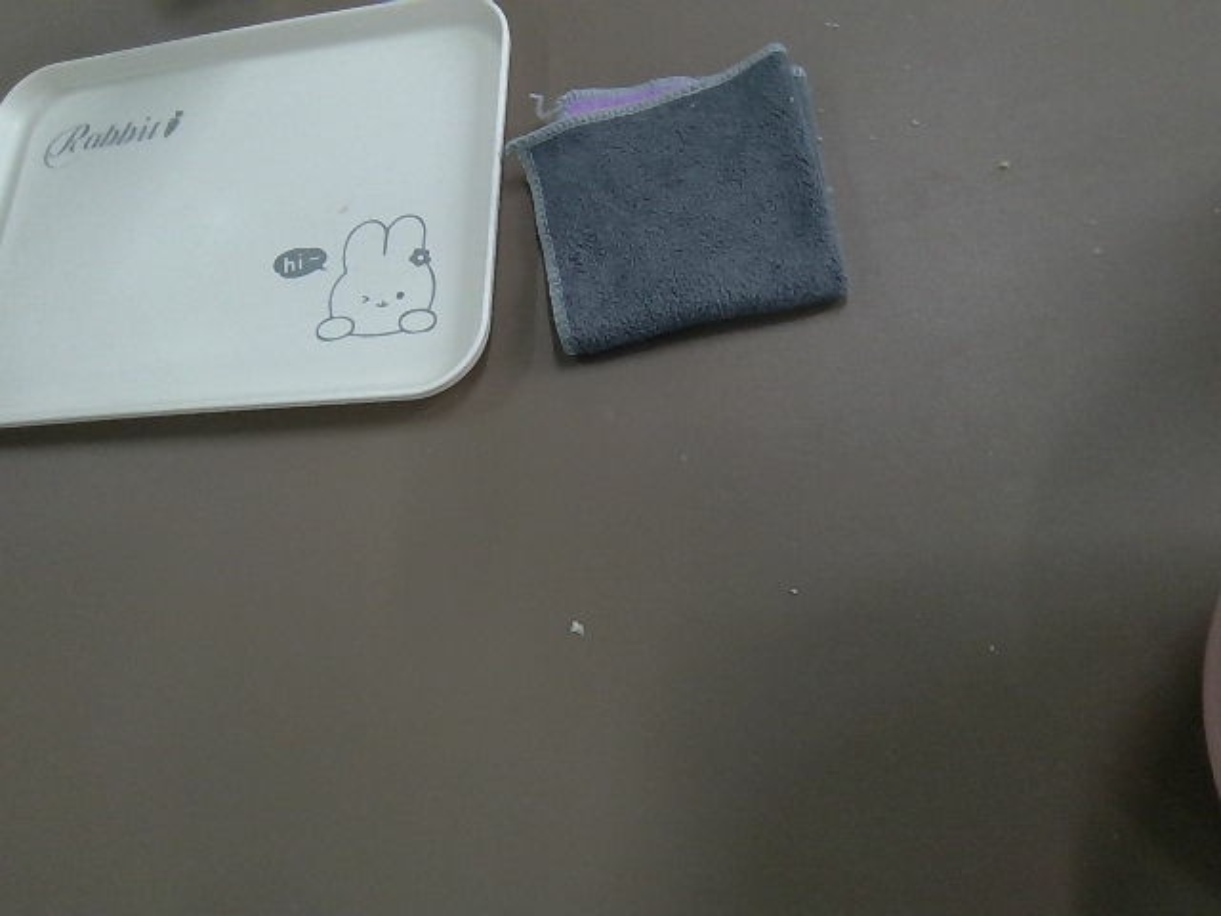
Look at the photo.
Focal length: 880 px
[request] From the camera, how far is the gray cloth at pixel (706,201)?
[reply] Roughly 38 cm
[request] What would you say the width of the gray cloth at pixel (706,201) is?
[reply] Roughly 12 cm
